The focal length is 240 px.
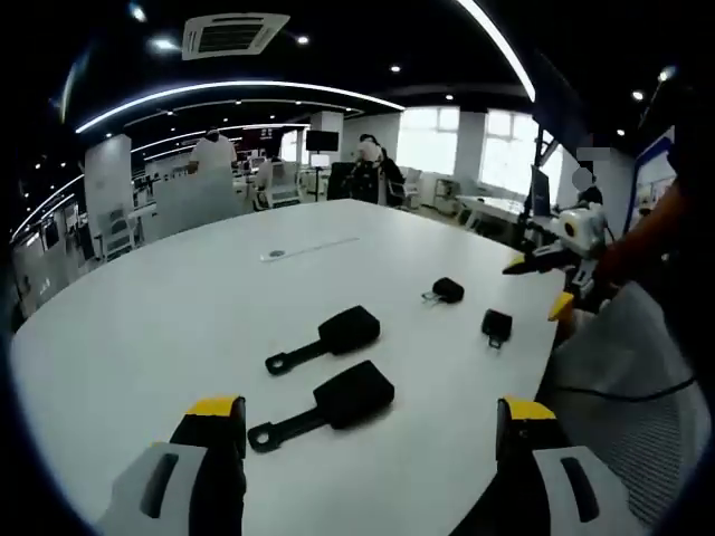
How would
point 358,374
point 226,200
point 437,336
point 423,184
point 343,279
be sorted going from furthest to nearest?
point 423,184, point 226,200, point 343,279, point 437,336, point 358,374

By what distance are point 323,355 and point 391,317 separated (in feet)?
0.417

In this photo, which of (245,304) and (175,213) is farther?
(175,213)

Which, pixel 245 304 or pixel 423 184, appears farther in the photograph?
pixel 423 184

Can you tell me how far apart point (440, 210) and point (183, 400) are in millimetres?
4614

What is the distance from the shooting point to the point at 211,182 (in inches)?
36.43

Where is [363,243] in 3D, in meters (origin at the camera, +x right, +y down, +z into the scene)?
(-0.009, -0.108, 0.631)

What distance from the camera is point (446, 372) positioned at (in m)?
0.273

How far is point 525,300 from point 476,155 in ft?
14.811

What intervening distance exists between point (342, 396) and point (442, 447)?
11.5cm

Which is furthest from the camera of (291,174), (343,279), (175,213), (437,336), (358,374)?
(291,174)

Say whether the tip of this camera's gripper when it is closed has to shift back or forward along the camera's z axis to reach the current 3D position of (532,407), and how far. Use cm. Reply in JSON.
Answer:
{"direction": "back", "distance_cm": 4.1}

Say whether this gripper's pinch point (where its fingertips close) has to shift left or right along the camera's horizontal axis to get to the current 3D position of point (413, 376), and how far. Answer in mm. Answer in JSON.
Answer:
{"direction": "right", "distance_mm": 53}

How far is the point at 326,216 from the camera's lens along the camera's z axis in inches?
34.19

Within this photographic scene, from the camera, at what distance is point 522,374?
0.262 meters

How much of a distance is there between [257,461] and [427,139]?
17.824ft

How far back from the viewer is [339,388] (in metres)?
0.219

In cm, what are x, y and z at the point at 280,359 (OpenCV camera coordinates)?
(-10.6, 9.2, 26.7)

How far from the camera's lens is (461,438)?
0.192 metres

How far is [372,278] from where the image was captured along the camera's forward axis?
0.466 meters

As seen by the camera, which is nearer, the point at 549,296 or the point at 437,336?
the point at 437,336

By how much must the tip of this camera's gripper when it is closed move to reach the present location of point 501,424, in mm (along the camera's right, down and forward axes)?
(54, 2, -39)

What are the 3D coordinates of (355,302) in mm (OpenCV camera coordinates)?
(-19, 30, 394)

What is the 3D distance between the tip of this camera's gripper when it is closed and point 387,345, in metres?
0.198

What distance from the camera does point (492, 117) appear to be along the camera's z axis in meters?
3.229

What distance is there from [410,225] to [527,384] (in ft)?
2.274

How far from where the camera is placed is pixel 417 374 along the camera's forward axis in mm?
269
